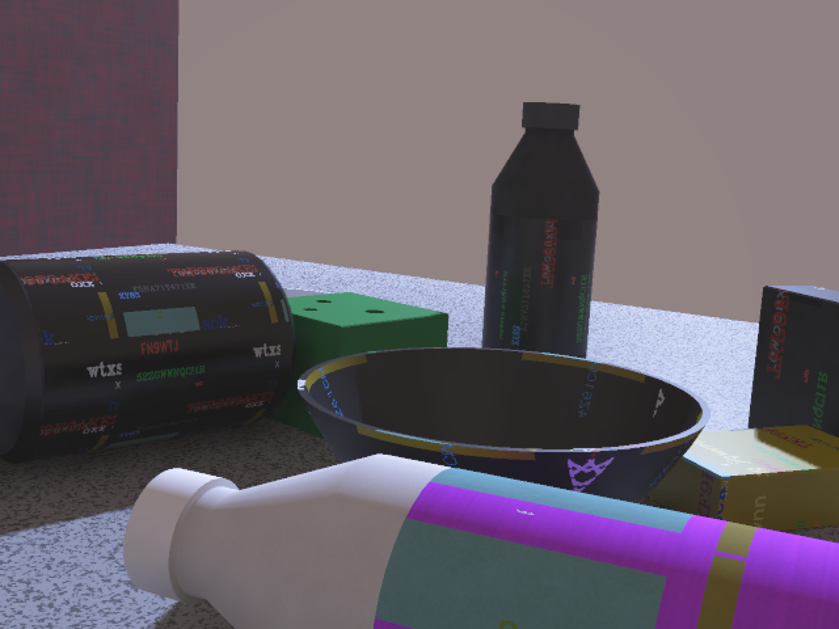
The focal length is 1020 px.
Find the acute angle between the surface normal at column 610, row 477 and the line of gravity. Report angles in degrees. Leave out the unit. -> 59
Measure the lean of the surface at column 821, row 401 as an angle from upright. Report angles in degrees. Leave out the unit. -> 0
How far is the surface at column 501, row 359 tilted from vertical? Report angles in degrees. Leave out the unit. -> 26
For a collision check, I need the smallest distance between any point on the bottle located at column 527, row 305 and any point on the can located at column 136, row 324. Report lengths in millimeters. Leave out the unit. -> 152
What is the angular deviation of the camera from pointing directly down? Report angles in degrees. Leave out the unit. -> 80
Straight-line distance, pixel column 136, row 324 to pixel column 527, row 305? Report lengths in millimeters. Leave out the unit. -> 227
